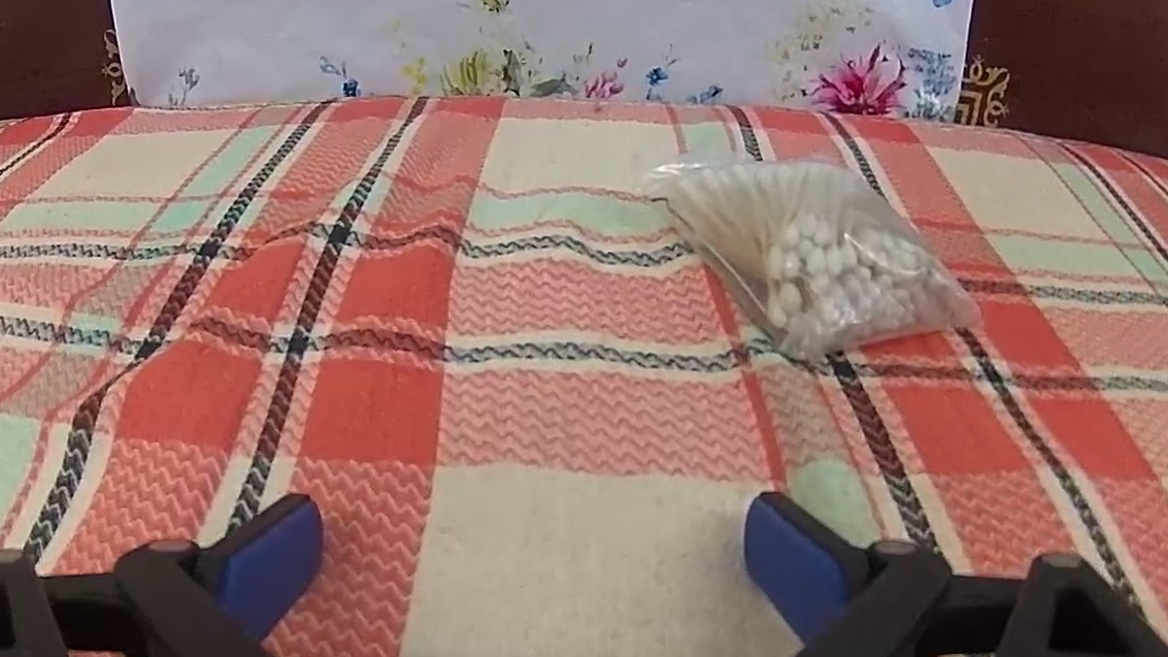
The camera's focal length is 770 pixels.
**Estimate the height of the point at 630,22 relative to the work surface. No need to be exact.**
0.03 m

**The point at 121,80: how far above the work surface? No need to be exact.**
0.00 m

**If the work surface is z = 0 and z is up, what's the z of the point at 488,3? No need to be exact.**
0.04 m

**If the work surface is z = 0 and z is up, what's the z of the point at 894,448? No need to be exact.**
0.00 m

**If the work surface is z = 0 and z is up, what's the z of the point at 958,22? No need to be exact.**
0.05 m

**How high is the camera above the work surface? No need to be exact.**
0.12 m

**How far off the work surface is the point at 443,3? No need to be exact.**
0.04 m

